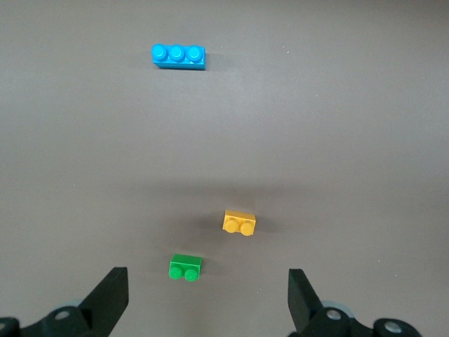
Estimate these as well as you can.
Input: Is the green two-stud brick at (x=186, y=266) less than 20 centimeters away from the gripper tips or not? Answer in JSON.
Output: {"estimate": false}
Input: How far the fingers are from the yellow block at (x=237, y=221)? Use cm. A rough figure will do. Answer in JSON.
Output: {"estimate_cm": 38}
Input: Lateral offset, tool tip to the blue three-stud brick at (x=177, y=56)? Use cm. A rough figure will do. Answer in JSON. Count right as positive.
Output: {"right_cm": -8}
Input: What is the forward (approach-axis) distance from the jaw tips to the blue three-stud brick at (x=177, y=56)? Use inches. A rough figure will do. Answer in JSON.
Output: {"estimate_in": 13}
